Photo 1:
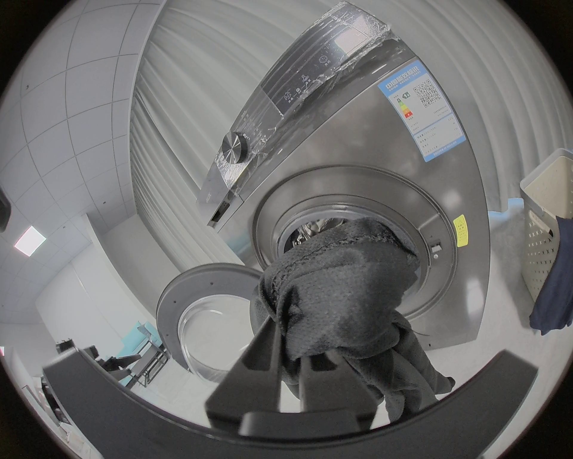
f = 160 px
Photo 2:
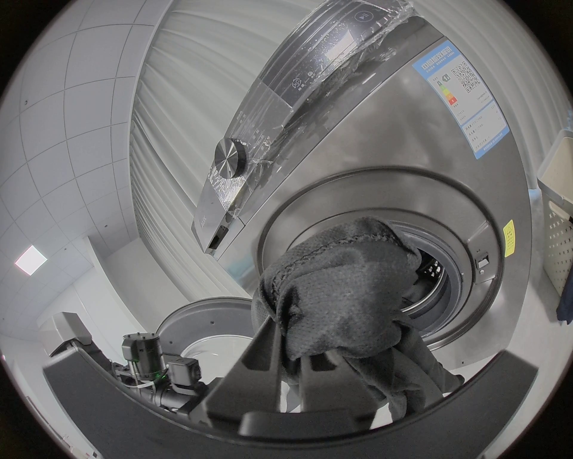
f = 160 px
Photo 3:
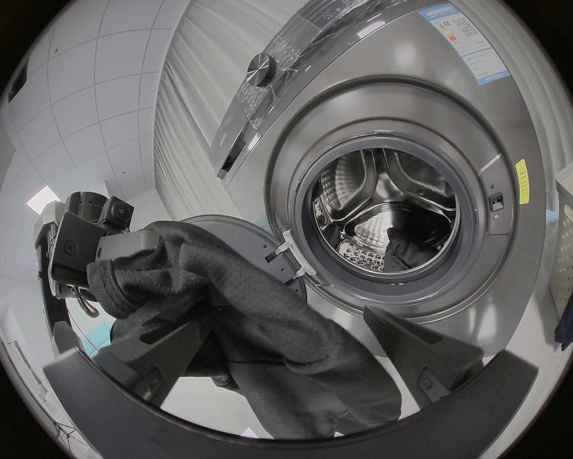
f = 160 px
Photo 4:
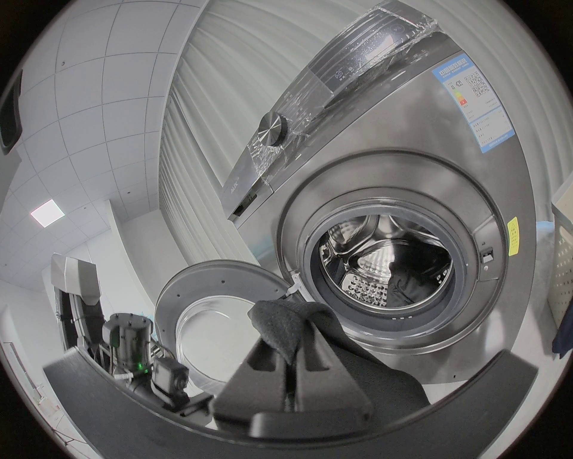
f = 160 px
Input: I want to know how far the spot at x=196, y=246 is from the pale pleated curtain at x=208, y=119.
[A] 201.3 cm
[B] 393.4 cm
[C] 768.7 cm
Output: A
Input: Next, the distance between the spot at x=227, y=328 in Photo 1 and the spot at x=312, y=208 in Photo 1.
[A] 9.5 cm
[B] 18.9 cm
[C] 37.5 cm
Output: C
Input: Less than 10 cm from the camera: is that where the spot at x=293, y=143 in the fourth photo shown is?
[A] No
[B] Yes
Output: A
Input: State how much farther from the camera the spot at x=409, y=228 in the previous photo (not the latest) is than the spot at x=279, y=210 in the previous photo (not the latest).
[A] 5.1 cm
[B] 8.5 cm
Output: B
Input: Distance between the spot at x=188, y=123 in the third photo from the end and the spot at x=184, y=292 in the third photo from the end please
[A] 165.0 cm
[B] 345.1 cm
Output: B
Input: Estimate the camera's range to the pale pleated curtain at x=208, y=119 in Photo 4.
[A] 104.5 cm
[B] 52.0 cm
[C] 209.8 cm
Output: A
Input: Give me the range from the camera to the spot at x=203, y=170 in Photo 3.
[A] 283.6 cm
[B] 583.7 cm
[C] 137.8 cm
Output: C
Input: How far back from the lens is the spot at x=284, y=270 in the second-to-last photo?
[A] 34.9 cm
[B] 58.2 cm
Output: A
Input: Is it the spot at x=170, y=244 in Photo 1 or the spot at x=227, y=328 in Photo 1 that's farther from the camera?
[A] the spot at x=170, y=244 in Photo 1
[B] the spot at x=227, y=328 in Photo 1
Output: A
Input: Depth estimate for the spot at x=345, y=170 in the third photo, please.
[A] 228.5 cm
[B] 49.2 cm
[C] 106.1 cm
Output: B
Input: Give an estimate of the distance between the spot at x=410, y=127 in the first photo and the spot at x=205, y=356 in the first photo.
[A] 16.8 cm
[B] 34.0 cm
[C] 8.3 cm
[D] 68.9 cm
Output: D
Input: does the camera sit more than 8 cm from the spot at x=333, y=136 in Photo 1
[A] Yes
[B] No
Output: A
